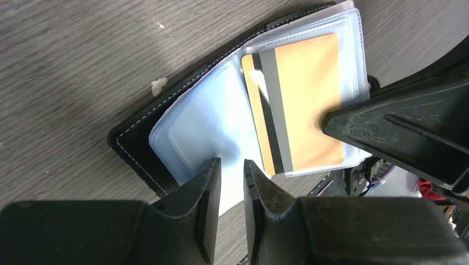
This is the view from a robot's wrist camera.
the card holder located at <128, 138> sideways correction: left 1.9 in
